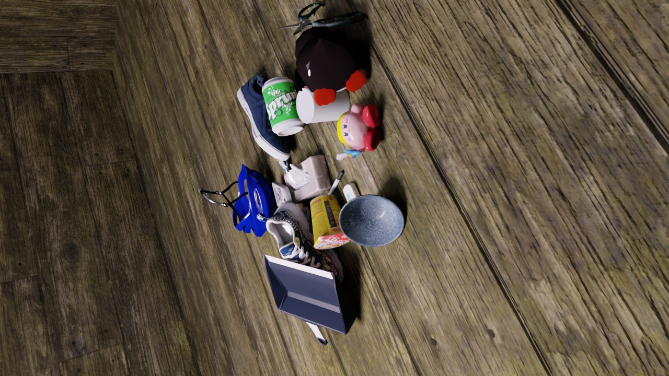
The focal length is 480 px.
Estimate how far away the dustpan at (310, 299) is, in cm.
123.0
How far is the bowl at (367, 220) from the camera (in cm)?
102.1
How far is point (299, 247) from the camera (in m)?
1.167
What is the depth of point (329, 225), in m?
1.123
